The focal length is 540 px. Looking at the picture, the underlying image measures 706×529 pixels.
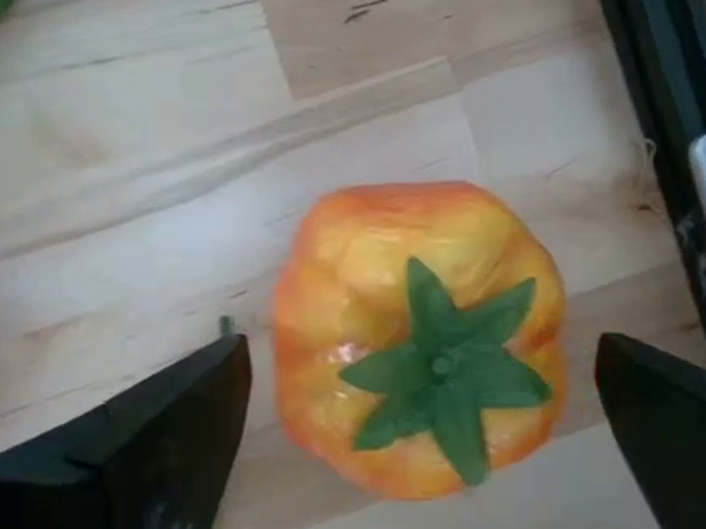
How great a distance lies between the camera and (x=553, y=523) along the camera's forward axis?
0.176 meters

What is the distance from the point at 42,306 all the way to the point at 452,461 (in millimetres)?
139

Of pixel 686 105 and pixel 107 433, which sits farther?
pixel 686 105

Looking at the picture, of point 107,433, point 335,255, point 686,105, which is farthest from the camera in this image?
point 686,105

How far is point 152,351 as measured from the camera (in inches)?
6.92

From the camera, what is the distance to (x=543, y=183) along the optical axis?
17.4cm

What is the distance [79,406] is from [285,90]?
121mm

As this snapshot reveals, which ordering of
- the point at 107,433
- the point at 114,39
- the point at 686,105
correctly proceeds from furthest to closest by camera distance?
the point at 114,39 → the point at 686,105 → the point at 107,433

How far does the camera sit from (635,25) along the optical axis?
6.31 inches

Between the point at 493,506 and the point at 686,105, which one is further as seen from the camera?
the point at 493,506

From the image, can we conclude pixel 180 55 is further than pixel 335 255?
Yes

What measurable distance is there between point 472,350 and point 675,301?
0.104 m

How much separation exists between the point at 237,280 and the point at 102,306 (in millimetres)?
44

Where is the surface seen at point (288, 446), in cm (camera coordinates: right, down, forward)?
(-2.1, 5.9, 17.6)

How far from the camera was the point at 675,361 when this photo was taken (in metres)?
0.088

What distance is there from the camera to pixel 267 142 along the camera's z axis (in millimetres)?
175

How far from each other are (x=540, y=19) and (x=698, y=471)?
14.8 cm

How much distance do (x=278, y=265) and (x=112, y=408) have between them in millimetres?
102

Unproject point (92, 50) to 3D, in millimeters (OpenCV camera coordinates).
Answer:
(-83, -68, 175)

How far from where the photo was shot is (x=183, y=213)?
17.5 centimetres

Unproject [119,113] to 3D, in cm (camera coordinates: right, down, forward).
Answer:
(-7.4, -4.8, 17.5)

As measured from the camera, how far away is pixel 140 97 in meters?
0.175

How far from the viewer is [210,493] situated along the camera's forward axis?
0.290ft
